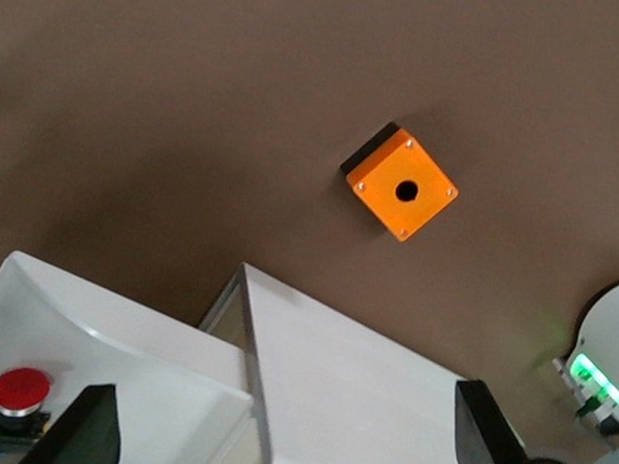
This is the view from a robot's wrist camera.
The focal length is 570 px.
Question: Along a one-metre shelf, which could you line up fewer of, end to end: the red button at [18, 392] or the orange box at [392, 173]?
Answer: the orange box

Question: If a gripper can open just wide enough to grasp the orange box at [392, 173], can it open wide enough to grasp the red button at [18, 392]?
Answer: yes

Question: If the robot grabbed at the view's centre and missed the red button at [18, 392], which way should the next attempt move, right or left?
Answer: left

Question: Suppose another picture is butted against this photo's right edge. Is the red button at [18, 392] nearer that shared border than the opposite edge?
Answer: no

